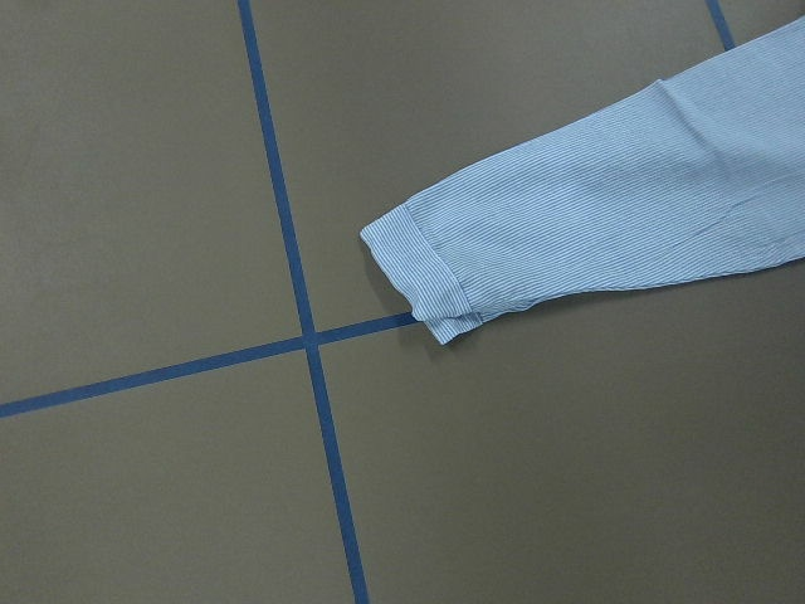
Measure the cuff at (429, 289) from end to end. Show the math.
True size ~ 11.0 cm
Edges: (381, 218), (459, 332)
Size in the image = sqrt((459 - 381)**2 + (332 - 218)**2) = 138 px
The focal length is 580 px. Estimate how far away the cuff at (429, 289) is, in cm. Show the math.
Depth = focal length * true size / size in the image = 580 * 11.0 / 138 = 46.2 cm
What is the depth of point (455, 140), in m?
0.486
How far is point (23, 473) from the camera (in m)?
0.436
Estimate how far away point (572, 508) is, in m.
0.426
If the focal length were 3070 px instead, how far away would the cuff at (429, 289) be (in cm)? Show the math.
Depth = focal length * true size / size in the image = 3070 * 11.0 / 138 = 244.7 cm
